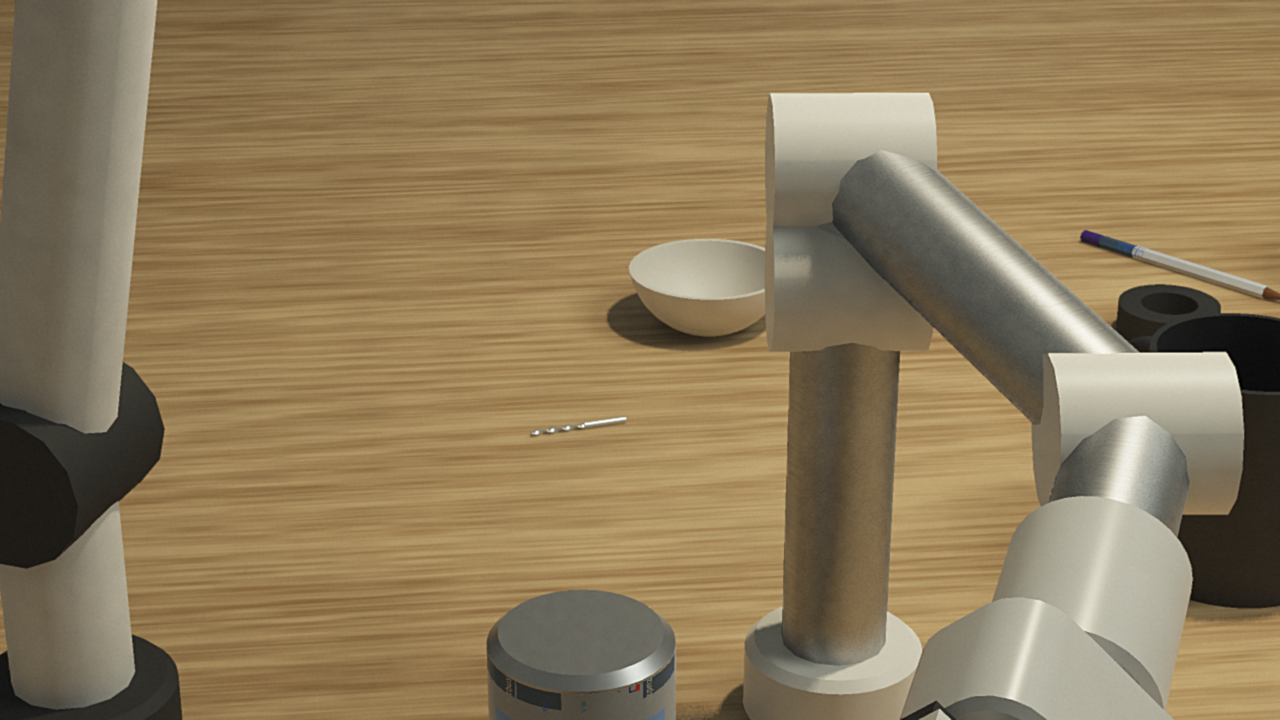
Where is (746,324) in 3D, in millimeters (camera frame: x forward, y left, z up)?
(1377, -60, 20)

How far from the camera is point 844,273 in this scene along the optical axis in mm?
926

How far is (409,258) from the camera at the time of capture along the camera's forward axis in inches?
58.80

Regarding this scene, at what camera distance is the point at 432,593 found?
1.12 m

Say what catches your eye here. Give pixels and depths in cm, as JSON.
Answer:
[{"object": "bowl", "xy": [702, 278], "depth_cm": 143.1}]

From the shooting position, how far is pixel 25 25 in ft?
2.79

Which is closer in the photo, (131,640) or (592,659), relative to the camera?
(592,659)

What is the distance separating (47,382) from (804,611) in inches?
12.33

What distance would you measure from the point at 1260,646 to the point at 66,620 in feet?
1.68

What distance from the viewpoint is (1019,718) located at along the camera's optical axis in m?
0.68

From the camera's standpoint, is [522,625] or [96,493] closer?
[522,625]

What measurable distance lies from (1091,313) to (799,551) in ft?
0.60

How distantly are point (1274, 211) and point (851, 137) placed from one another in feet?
2.38

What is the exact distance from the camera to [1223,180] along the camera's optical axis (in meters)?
1.62

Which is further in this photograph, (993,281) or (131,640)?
(131,640)

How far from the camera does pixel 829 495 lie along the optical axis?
3.182ft

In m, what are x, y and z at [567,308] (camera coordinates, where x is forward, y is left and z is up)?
(1.424, 0.042, 0.030)

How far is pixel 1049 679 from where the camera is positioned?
0.69 metres
